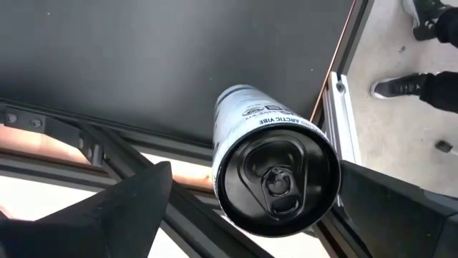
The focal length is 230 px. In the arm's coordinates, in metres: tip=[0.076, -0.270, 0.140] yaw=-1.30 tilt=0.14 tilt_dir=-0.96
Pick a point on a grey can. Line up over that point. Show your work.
Grey can: at (275, 175)
Going straight down, the gripper lands at: (252, 172)
Gap right in the image ~ 0.008 m
Gap up in the image ~ 0.003 m
Image right, in the arm's axes = (cos(yaw), sin(yaw)) = (cos(-1.30), sin(-1.30)) = (0.267, -0.964)
Image up, in the arm's axes = (-sin(yaw), cos(yaw)) = (0.964, 0.267)
Move = gap right * image right + gap up * image up = 0.008 * (0.267, -0.964) + 0.003 * (0.964, 0.267) = (0.005, -0.007) m
New position = tip + move = (0.076, -0.270) + (0.005, -0.007) = (0.081, -0.277) m
Length of the move = sqrt(0.005**2 + (-0.007)**2) = 0.009 m
Lined up before moving (within 0.02 m)? 0.009 < 0.02, so yes
